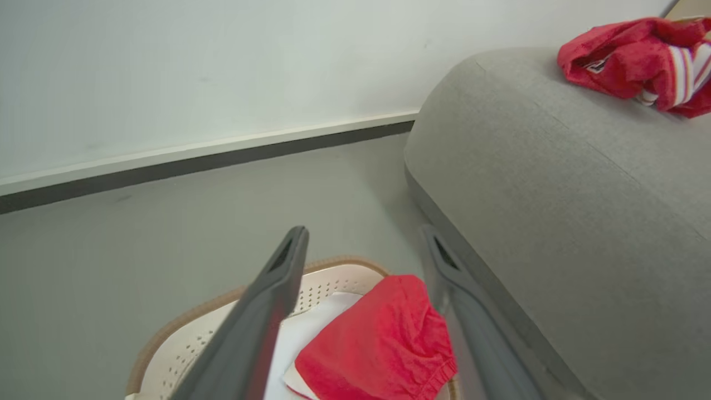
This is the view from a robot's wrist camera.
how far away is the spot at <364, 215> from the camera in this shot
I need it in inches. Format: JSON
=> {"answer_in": 23.7}
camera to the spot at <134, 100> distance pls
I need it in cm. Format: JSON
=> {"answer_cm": 43.5}
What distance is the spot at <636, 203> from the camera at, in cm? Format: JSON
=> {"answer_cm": 27.9}
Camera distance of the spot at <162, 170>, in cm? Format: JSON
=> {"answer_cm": 54.0}
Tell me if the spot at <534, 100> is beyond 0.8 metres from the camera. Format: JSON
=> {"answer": false}
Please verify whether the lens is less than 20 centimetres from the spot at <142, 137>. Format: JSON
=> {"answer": false}
